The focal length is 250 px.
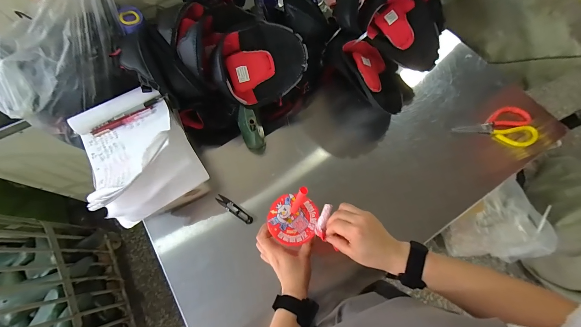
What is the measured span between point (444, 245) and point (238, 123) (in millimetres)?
1205

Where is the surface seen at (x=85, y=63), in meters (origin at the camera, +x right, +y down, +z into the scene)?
(-0.419, -0.204, 0.510)

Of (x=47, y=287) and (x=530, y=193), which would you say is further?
(x=530, y=193)

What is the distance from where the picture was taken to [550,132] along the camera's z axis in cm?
64.2

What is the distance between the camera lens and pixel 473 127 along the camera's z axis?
0.640m

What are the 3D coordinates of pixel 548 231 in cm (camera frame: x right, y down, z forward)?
(96.3, 25.6, 93.1)

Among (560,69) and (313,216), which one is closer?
(313,216)

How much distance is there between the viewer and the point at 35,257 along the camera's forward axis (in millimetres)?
949

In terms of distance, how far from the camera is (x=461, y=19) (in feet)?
3.795

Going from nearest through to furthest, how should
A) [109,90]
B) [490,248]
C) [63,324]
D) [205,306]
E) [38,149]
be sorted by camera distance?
[205,306]
[109,90]
[63,324]
[38,149]
[490,248]

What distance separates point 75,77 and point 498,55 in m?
1.565

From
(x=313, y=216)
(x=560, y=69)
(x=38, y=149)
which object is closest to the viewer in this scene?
(x=313, y=216)

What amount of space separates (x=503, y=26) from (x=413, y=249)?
1.222m

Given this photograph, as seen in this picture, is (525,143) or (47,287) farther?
(47,287)

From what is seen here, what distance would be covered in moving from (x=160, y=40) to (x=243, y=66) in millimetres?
170

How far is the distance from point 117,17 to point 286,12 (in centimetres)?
37.0

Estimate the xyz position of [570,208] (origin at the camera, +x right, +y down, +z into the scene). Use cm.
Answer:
(124.3, 20.1, 110.7)

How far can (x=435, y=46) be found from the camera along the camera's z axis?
65.3 cm

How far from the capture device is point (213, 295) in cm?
52.9

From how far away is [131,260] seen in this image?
4.179 feet

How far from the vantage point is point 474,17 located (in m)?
1.114

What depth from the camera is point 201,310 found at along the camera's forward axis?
514 mm

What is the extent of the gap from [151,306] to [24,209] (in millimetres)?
711
